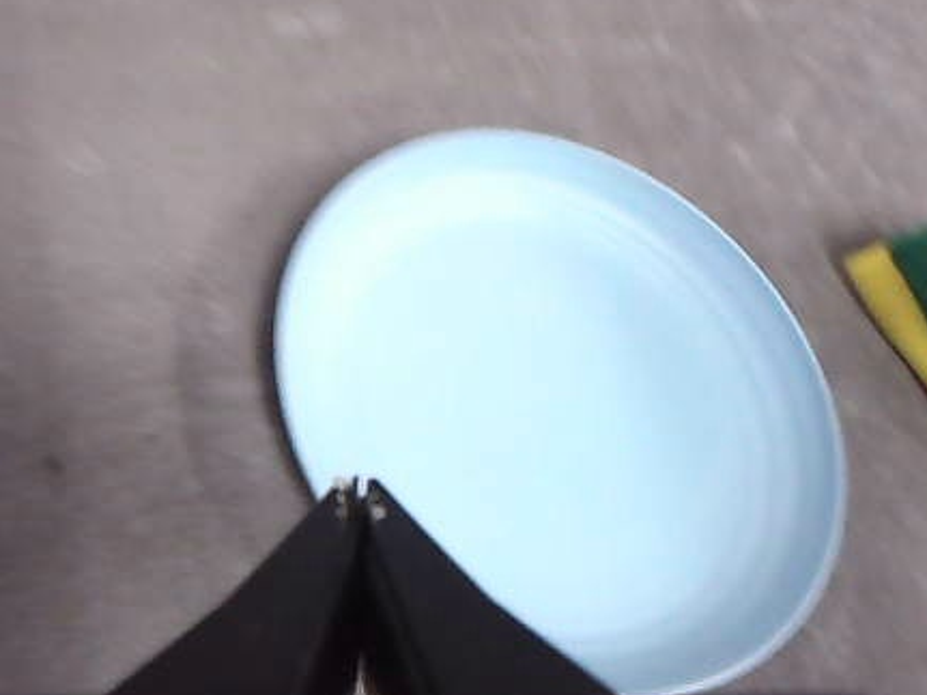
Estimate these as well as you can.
1. Left or right of the gripper: the plate near (521, 336)?
Right.
2. How far ahead of your fingertips is the plate near (521, 336), counting only the way the gripper faces?
About 211 millimetres.
